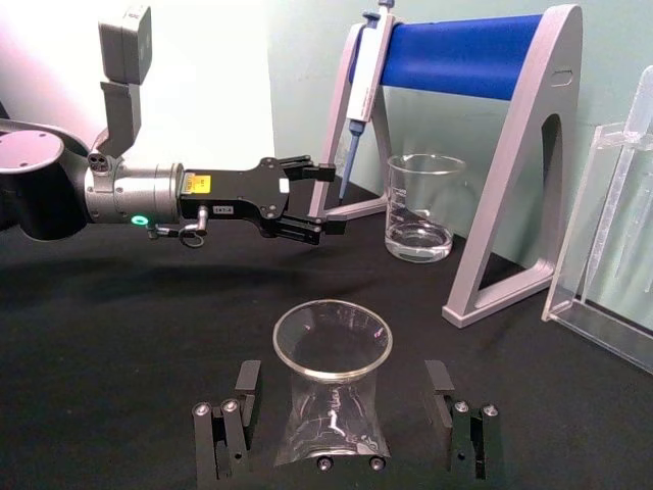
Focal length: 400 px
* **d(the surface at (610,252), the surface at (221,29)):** 90.9 cm
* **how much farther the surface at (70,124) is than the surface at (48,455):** 62.9 cm
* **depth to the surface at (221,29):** 93.2 cm
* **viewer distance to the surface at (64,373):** 33.4 cm
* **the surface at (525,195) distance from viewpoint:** 46.4 cm
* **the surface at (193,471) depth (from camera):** 25.4 cm
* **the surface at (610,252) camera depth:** 39.2 cm
